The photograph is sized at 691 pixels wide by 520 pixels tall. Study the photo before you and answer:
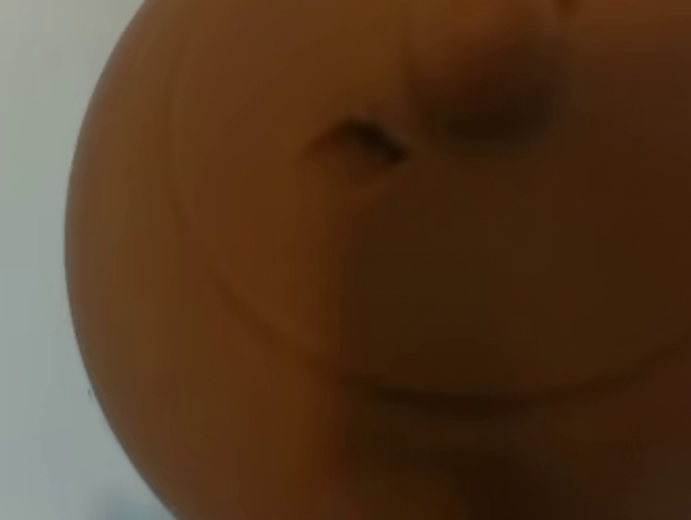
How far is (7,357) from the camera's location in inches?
11.56

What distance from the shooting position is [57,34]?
0.902 feet

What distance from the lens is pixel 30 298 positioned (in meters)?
0.287

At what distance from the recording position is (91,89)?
0.891 feet
